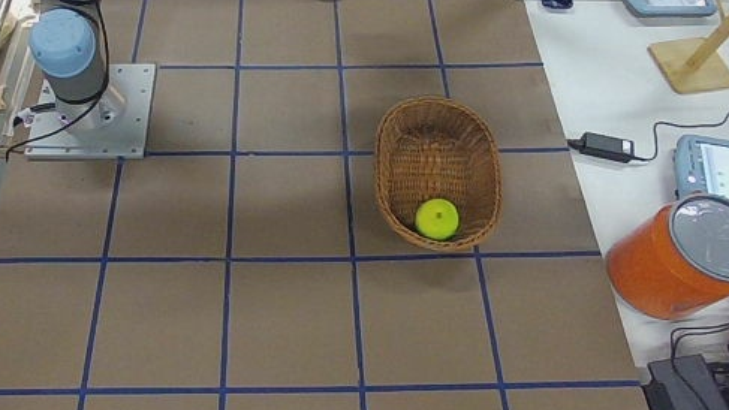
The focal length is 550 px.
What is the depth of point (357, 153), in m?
1.181
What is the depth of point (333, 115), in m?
1.231
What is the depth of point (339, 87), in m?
1.267
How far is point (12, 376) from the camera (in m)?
0.958
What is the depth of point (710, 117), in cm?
131.3
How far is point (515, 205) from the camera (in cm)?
111.5
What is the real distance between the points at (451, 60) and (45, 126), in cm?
93.4
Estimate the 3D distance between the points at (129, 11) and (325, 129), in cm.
60.1
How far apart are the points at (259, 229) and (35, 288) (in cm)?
43.5
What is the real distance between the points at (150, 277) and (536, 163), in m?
0.823
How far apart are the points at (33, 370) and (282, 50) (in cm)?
85.7
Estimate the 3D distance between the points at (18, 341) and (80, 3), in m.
0.647
